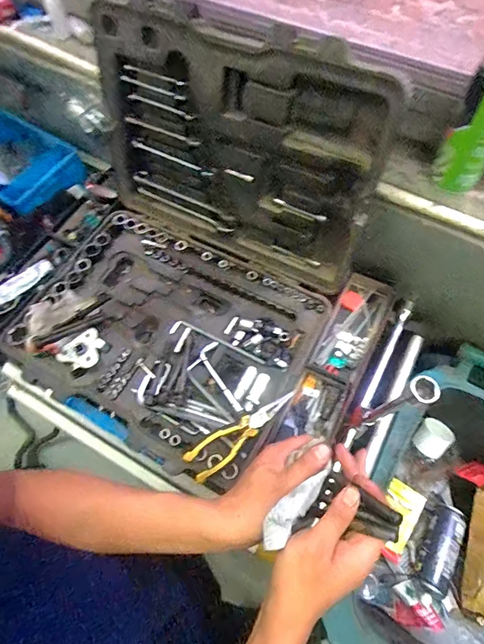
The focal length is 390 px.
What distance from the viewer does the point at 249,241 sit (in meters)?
0.713

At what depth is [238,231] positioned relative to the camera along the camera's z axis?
0.717 m

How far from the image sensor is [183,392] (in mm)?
631

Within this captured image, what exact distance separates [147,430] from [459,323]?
58.2 centimetres

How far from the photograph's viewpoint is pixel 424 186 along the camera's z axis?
1.767 feet

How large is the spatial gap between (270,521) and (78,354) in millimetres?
445

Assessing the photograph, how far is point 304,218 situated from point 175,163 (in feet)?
0.881

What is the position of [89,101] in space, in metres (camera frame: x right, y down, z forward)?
(-0.316, -0.462, 0.806)

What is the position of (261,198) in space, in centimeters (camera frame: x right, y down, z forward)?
(3.5, -21.5, 65.7)

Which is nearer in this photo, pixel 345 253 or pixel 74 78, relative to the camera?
pixel 345 253

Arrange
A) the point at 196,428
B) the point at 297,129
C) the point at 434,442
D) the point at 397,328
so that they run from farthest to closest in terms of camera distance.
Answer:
the point at 434,442, the point at 397,328, the point at 196,428, the point at 297,129

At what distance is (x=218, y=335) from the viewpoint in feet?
2.233

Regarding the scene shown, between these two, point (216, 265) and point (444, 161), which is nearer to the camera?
point (444, 161)

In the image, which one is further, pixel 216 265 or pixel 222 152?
pixel 216 265

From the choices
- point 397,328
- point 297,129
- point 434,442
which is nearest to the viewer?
point 297,129

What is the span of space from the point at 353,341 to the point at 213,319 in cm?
25.3

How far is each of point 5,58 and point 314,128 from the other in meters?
0.708

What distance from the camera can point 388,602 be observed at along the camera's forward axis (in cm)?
76.8

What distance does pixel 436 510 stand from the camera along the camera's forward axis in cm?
81.3

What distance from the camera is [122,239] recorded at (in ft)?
2.584

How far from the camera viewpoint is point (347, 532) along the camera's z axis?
37.2 centimetres

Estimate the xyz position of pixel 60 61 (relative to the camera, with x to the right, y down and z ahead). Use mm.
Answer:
(-347, -502, 740)

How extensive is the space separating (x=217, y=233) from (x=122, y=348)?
0.905 feet
